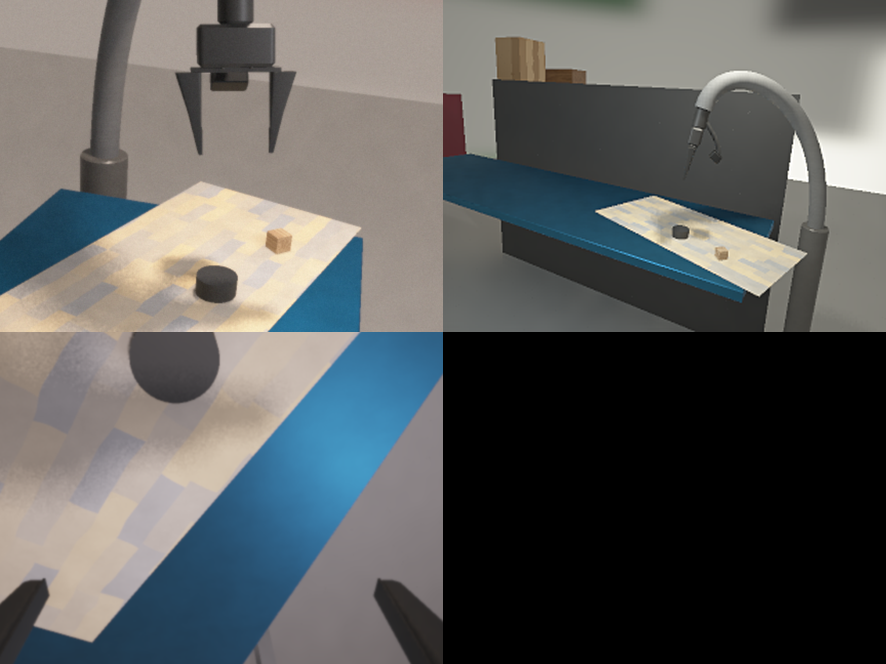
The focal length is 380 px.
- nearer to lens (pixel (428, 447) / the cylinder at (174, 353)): The cylinder at (174, 353).
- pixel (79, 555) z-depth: 35.5 cm.
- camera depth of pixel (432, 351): 26.6 cm.
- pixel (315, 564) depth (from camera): 158.5 cm.
